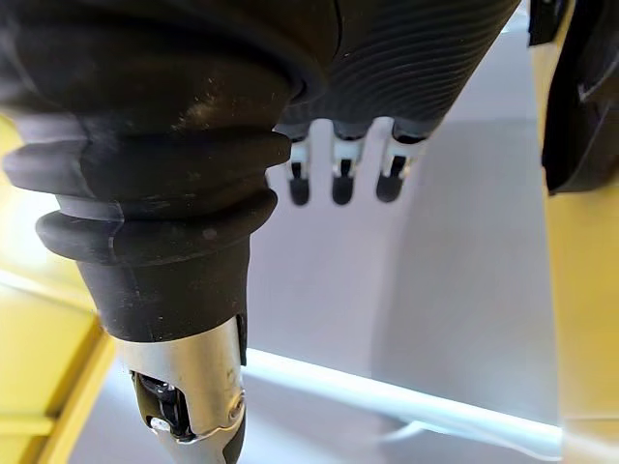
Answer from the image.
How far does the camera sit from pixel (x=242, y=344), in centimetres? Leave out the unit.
8.8
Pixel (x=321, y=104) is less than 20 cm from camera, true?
yes
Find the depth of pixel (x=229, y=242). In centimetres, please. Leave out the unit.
6.7
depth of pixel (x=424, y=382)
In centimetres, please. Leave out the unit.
63.7
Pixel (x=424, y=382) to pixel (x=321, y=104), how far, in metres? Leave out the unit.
0.685
